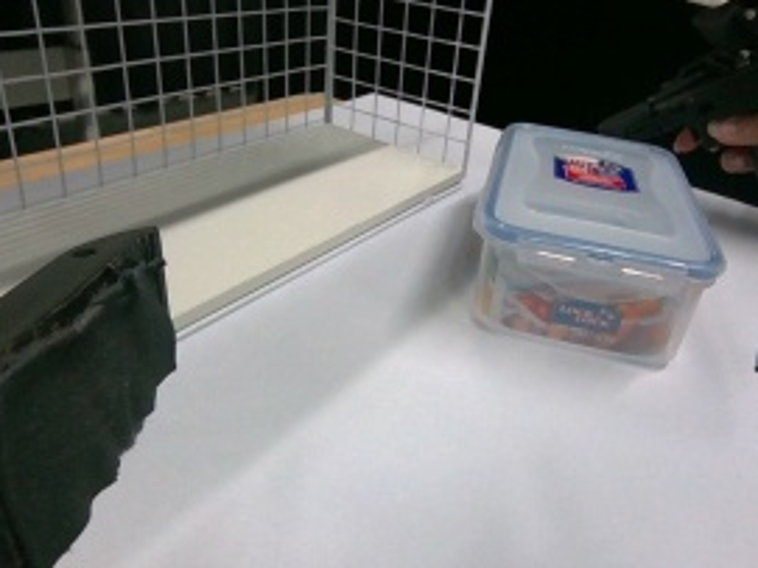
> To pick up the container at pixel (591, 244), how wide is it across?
I'd estimate 4.9 inches.
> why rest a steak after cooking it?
so it keeps its juices when cut
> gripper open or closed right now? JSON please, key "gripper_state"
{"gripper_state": "open"}
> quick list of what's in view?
lidded plastic tub, wire rack, white table, black gripper parts, fingers
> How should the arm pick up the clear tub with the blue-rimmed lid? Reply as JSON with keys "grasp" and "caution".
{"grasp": "grip the tub body by two opposite sides", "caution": "keep it level and don't lift by the lid alone"}
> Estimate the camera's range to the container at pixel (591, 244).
The camera is 11.7 inches from the container at pixel (591, 244).
